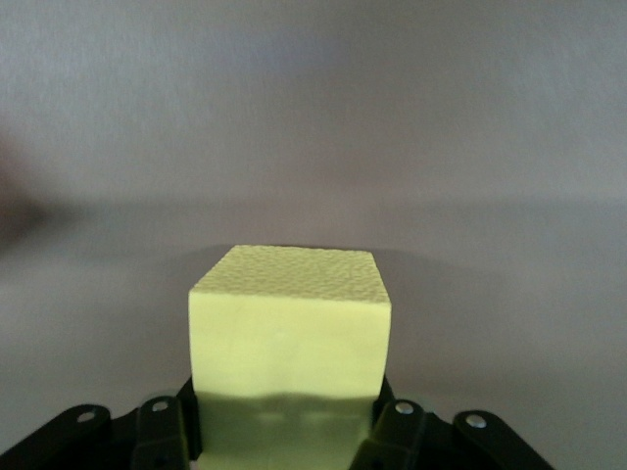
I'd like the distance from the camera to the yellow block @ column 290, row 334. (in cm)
11.0 cm.
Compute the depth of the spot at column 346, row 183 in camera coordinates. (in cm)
17.6 cm.
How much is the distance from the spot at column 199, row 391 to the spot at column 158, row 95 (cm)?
12.6 cm.
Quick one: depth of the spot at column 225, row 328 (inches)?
4.3 in.
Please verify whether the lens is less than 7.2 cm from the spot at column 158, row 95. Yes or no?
No.
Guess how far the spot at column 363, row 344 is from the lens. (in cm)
11.1 cm.
